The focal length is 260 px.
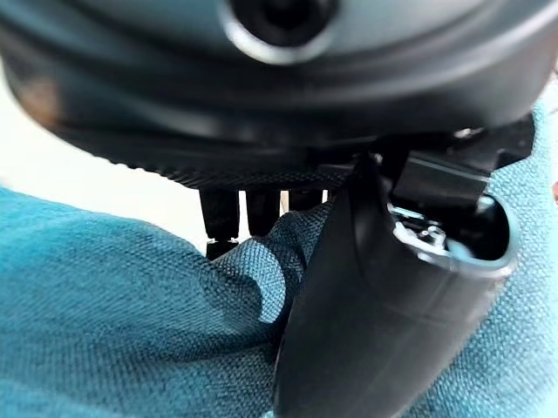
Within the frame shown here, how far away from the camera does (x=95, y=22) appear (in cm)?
4.2

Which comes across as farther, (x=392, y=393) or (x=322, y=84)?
(x=392, y=393)

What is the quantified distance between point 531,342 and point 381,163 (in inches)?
2.77

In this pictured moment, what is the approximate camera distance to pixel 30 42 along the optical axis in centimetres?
4.4

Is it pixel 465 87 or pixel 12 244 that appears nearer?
pixel 465 87

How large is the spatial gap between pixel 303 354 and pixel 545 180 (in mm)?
96

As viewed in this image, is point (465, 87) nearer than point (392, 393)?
Yes

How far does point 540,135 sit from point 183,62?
0.106 metres

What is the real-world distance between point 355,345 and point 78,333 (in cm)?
7.9

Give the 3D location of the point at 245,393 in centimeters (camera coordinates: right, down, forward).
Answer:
(-1.4, 5.4, 8.2)

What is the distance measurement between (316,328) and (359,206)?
0.129 ft

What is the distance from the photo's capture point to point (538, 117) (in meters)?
0.081

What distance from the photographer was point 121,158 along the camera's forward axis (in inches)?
2.61

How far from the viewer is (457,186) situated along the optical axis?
0.217 ft

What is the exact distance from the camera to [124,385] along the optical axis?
0.077 meters

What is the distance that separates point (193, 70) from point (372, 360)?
79 millimetres

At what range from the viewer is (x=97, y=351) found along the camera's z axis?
0.256 ft

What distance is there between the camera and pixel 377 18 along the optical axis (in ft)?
0.142

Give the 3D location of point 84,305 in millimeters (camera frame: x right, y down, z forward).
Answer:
(-61, 26, 78)

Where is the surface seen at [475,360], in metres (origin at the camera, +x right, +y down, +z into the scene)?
(0.055, 0.043, 0.080)

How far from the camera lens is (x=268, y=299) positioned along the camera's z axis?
85 millimetres
